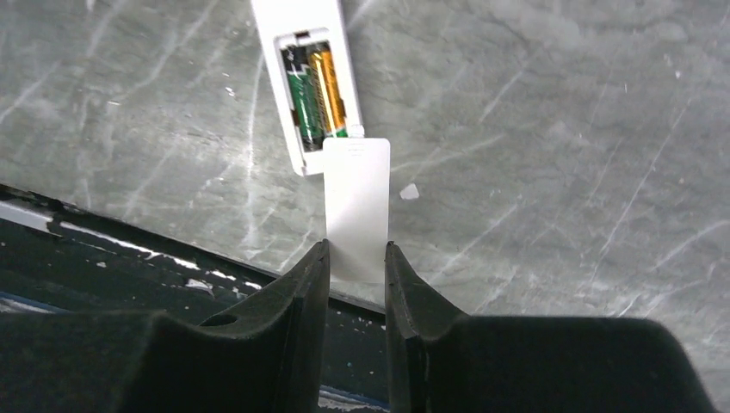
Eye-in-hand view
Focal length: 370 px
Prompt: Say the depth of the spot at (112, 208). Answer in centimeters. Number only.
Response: 20.4

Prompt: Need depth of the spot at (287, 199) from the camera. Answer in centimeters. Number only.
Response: 20.2

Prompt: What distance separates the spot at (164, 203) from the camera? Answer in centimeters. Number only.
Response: 20.3

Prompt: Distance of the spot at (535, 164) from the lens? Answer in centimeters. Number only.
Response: 19.4

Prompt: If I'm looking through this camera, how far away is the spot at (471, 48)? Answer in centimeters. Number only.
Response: 17.5

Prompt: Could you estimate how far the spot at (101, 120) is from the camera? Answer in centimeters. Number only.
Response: 18.7

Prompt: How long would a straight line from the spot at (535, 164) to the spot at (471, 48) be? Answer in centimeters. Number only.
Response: 6.8

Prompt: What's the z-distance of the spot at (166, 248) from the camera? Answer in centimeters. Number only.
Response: 21.3

